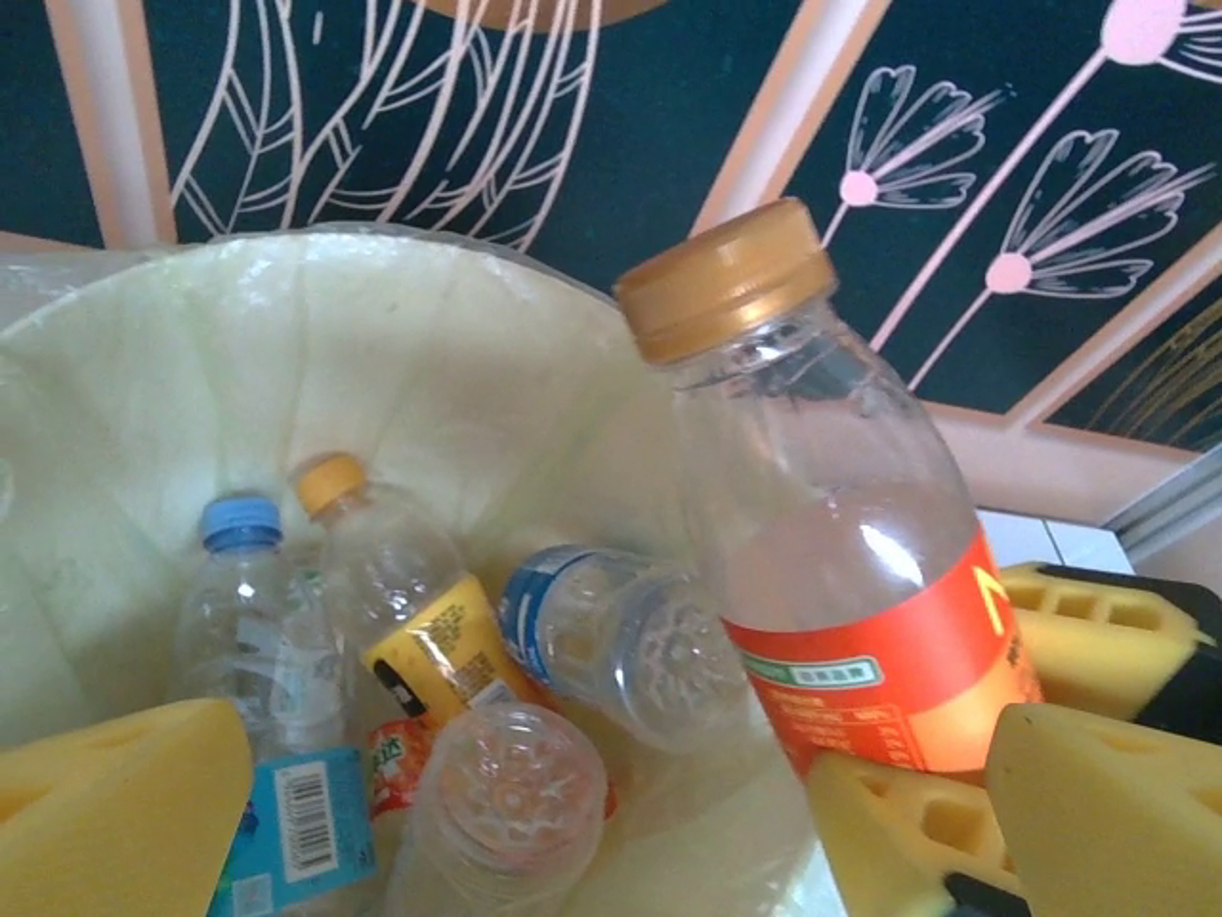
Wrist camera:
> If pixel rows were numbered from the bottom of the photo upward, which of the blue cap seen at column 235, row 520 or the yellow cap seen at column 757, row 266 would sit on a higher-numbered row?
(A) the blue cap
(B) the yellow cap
(B) the yellow cap
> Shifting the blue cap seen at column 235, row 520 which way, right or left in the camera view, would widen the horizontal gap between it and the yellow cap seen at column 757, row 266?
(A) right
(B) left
(B) left
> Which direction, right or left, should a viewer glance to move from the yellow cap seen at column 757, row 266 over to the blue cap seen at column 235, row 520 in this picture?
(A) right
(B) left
(B) left
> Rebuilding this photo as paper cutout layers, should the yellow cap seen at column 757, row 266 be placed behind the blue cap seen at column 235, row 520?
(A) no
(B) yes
(A) no
